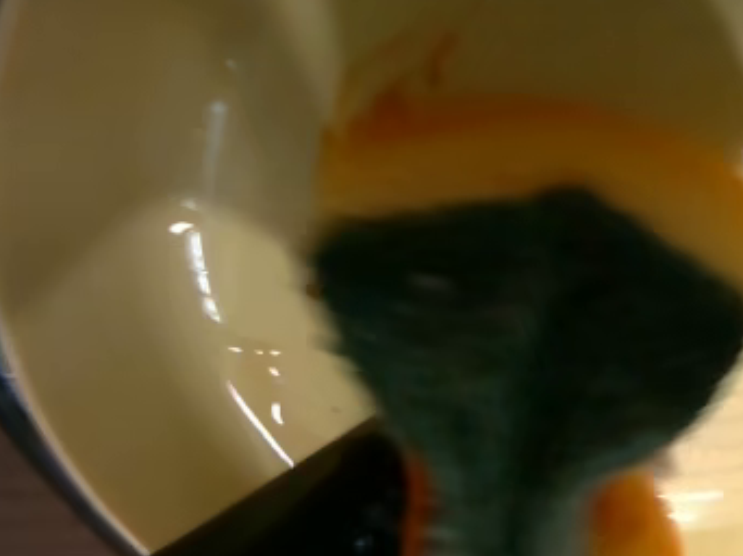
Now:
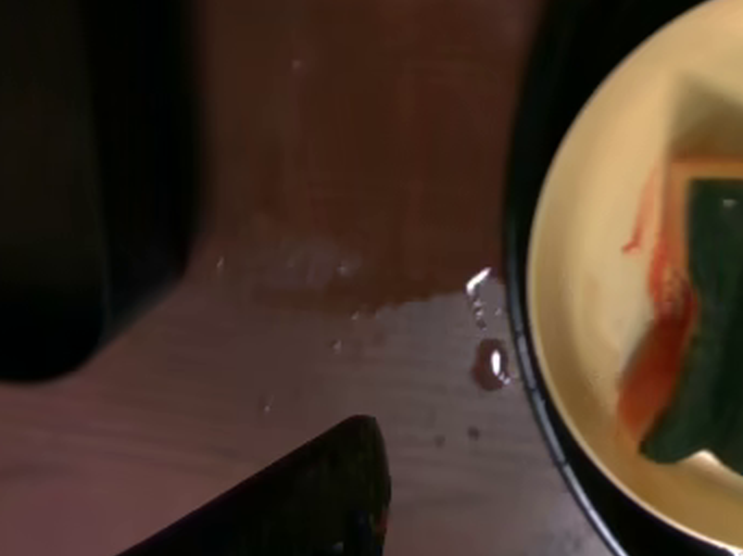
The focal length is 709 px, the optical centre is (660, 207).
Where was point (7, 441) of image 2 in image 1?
out of view
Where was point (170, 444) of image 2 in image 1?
out of view
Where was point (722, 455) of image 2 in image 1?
out of view
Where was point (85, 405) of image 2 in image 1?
out of view
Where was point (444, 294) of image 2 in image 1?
out of view
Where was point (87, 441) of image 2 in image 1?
out of view
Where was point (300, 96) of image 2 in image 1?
out of view
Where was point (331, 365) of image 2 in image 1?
out of view
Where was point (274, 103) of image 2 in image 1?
out of view
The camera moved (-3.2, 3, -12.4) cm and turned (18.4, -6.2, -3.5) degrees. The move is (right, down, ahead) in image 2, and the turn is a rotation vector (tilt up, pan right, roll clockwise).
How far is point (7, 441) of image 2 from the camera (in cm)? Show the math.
Match in image 1: out of view, so can't triangulate
Depth by eye ≈ 24.1 cm
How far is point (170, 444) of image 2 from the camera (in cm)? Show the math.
Match in image 1: out of view, so can't triangulate
Depth by eye ≈ 24.2 cm
